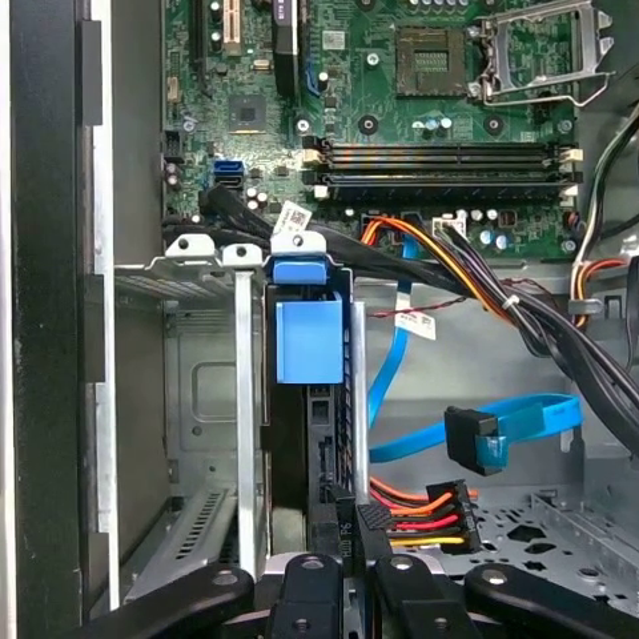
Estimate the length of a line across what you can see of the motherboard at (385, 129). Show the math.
Real size ~ 24.1 cm
Edge pixels: (165, 129), (573, 129)
Size in the image = 573 - 165 = 408 px
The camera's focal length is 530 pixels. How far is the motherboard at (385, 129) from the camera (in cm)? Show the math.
Distance from the camera = focal length * real size / size in the image = 530 * 24.1 / 408 = 31.3 cm
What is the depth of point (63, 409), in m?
0.149
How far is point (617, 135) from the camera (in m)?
0.323
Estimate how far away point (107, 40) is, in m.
0.157
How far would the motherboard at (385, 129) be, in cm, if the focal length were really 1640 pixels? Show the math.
Distance from the camera = focal length * real size / size in the image = 1640 * 24.1 / 408 = 96.9 cm
